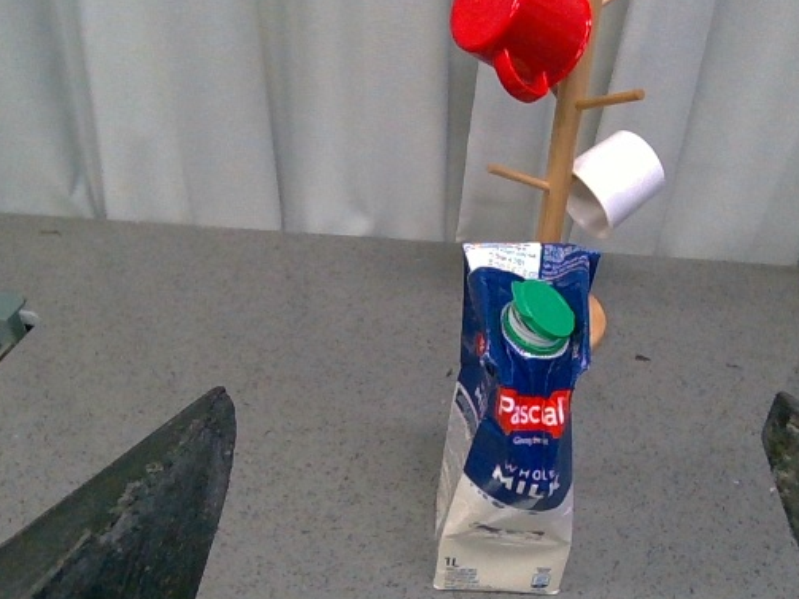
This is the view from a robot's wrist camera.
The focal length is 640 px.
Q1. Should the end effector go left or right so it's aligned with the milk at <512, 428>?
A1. Right.

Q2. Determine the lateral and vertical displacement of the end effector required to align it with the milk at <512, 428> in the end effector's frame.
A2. Right: 2.2 cm and down: 11.8 cm.

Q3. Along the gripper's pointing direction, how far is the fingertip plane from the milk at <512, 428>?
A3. 12.8 cm.

